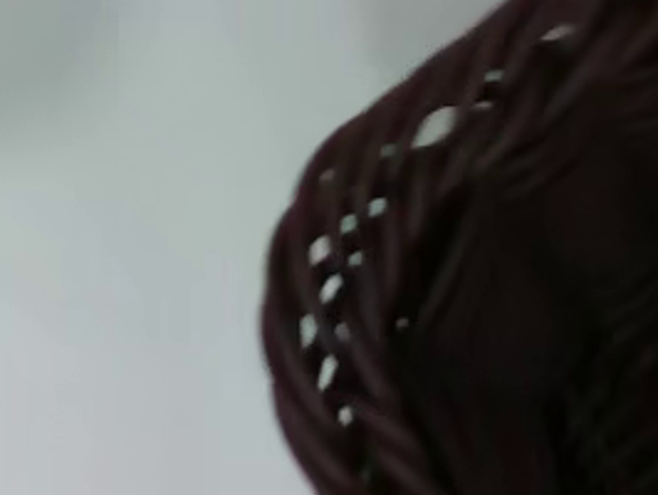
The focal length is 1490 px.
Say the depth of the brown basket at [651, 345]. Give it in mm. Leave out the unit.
269
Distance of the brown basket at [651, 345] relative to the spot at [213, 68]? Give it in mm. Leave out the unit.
96
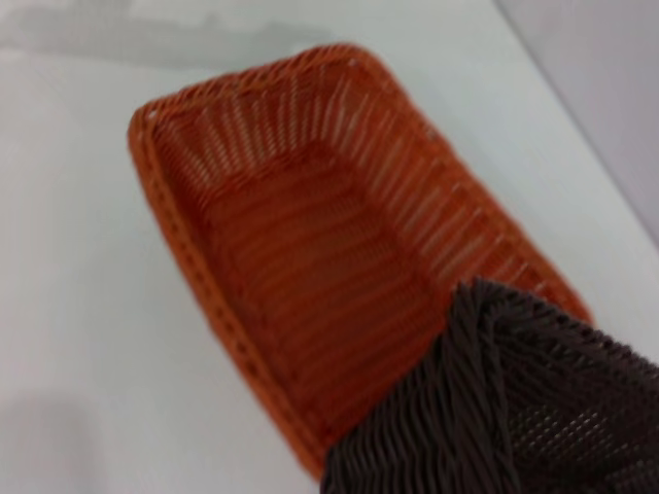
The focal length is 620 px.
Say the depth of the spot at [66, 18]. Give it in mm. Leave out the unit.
577
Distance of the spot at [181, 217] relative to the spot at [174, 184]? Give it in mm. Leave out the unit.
61
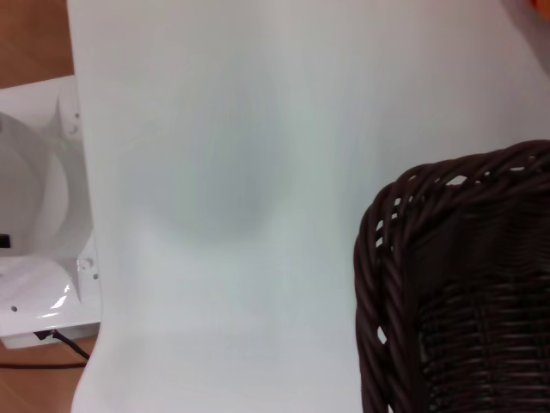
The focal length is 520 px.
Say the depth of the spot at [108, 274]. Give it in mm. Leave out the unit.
285
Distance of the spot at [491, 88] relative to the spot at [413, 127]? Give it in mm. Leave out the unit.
44
